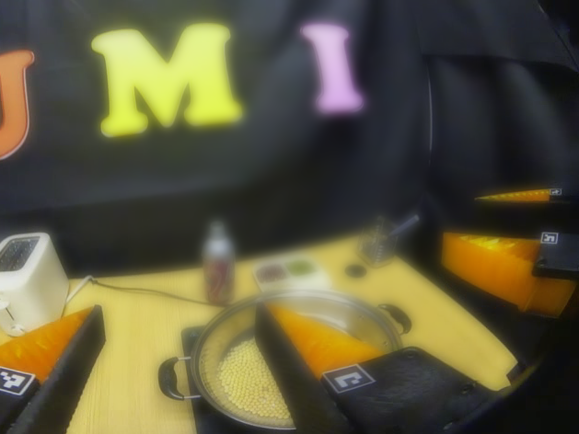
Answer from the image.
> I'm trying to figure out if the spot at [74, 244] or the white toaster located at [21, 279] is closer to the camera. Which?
The white toaster located at [21, 279] sits closer.
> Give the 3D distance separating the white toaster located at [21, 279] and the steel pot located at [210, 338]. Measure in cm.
Around 33.3 cm, point to point.
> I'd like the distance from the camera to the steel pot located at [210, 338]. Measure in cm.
About 38.0 cm from the camera.
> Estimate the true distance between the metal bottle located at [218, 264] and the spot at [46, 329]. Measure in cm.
It's about 44.9 cm.
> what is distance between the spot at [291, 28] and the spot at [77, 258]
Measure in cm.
Just about 93.9 cm.
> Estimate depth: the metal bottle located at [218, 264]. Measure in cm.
Depth: 53.3 cm.
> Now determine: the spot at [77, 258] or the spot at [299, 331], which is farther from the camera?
The spot at [77, 258] is deeper.
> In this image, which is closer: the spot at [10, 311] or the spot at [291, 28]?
The nearer one is the spot at [10, 311].
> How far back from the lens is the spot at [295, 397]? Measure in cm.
Maybe 9.0 cm.
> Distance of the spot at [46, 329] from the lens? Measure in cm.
It's about 8.7 cm away.
